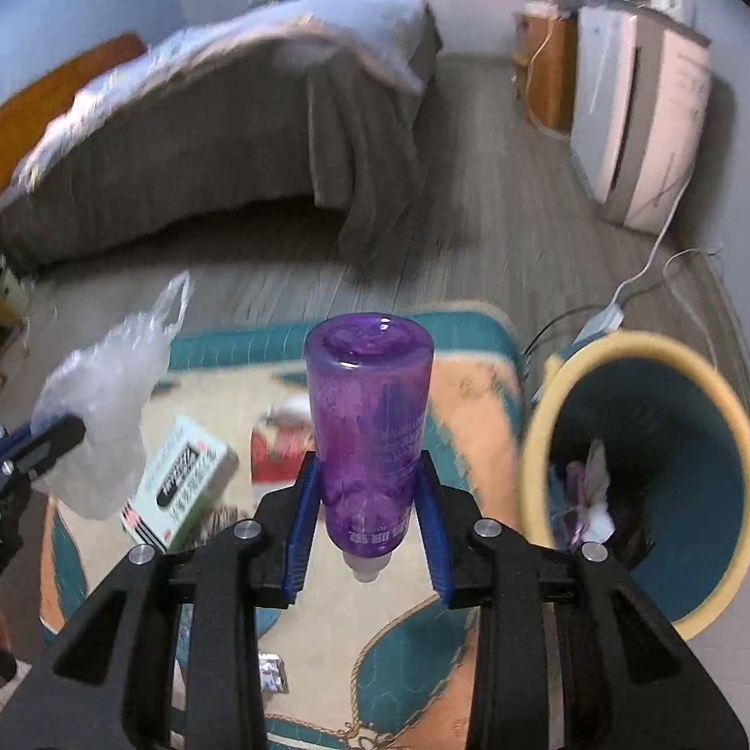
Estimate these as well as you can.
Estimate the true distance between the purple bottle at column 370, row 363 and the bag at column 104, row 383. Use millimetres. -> ~141 mm
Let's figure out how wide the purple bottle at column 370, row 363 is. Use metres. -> ~0.028 m
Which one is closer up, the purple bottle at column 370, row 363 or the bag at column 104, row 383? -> the purple bottle
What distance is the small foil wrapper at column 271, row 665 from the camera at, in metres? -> ~0.192 m
